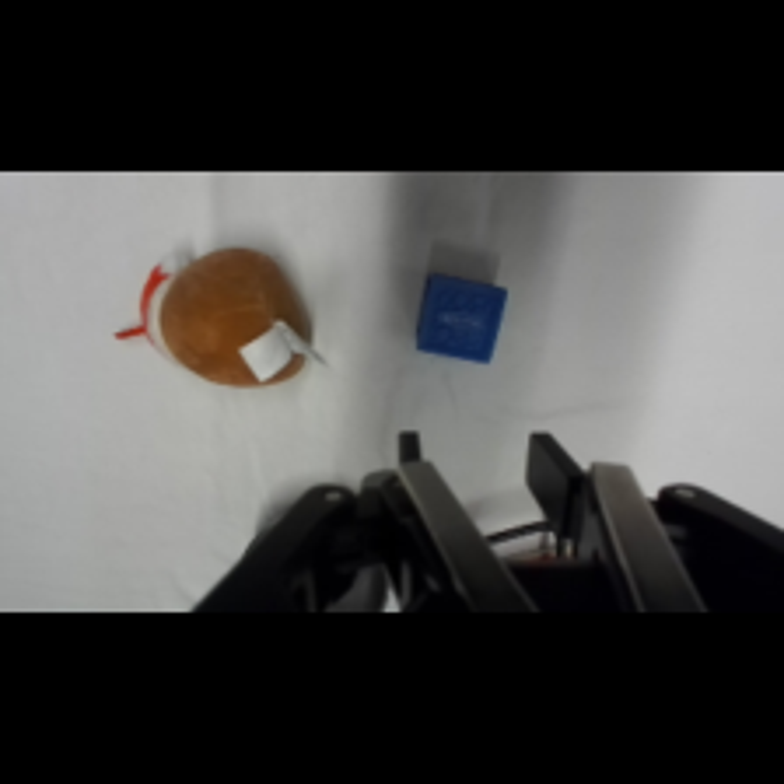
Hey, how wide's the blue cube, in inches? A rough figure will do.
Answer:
2
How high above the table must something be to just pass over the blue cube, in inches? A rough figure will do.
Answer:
2
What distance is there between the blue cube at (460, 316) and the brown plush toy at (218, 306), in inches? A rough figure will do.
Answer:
7
